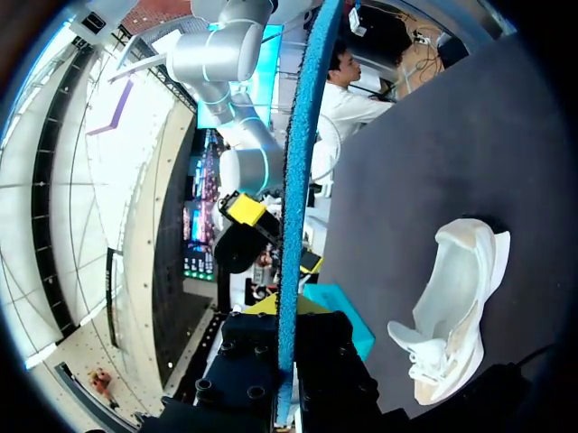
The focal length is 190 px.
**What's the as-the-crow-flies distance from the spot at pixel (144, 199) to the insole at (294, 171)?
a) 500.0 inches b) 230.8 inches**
b

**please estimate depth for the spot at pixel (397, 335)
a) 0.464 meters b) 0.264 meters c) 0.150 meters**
c

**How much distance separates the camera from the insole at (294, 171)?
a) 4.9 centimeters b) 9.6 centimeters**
a

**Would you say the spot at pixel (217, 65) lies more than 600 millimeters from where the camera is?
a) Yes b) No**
b

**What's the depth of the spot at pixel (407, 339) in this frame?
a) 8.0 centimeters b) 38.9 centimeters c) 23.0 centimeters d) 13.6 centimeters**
d

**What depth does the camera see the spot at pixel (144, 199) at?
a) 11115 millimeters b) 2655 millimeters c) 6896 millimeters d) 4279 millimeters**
d

